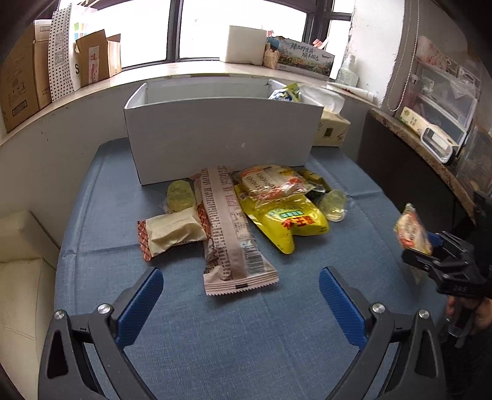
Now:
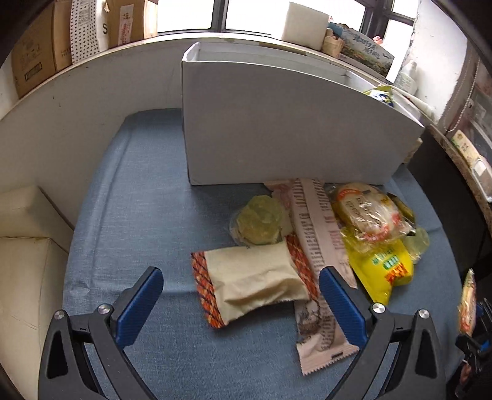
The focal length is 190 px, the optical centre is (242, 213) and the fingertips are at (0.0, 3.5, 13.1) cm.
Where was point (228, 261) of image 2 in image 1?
[157, 220]
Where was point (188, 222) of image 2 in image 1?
[138, 207]
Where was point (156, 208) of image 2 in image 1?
[119, 202]
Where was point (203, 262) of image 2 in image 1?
[144, 225]
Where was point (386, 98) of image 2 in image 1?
[284, 93]
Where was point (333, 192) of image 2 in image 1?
[239, 173]
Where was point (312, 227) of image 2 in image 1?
[212, 195]
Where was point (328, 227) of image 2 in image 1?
[225, 194]
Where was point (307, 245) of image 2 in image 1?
[206, 205]
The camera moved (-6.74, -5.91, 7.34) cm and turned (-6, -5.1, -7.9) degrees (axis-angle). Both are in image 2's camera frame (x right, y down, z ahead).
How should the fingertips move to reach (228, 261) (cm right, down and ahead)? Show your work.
Match in image 1: (157, 220)
Lens distortion: small
With the camera's turn undone = (157, 220) rotated by (6, 5.1, 7.9) degrees = (177, 190)
Shift in y = 190 − 261 = -71 px
Pixels from centre = 190 − 213 = -23 px
Depth = (focal length × move down − pixels from centre × move ahead) / shift = (190 × (-5.91) − (-23) × 7.34) / (-71) = (-1122.9 − (-168.82)) / (-71) = -954.08 / (-71) = 13.4 cm
Right of the camera = (x − centre x) × depth / focal length = (228 − 242) × 13.4 / 190 = -1.0 cm
Down from the camera = (y − centre y) × depth / focal length = (261 − 213) × 13.4 / 190 = 3.4 cm
Offset = (right, down, depth) − fingertips = (-1.0, 3.4, 13.4) − (0.0, 3.5, 13.1) = (-1.0, -0.1, 0.3) cm
Would the fingertips close on that exact spot? yes
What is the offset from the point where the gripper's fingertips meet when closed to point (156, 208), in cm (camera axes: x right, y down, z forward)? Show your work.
Match in image 1: (119, 202)
Lens distortion: too large to triangulate
Depth ≈ 16.5 cm
Right of the camera ≈ -8.1 cm
Down from the camera ≈ -0.4 cm
Offset = (right, down, depth) − fingertips = (-8.1, -0.4, 16.5) − (0.0, 3.5, 13.1) = (-8.1, -3.9, 3.4) cm
Would the fingertips close on that exact spot? no
